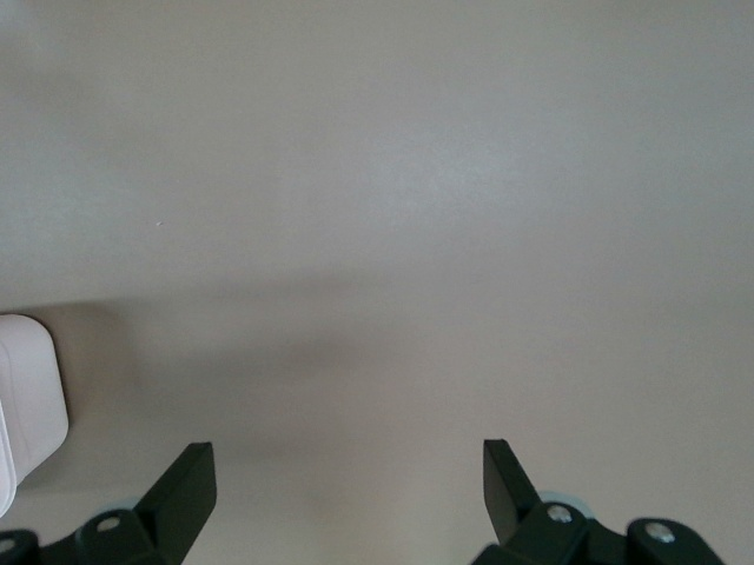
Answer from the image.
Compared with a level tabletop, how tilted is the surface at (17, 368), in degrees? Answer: 78 degrees.
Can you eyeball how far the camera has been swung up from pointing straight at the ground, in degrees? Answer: 8 degrees.
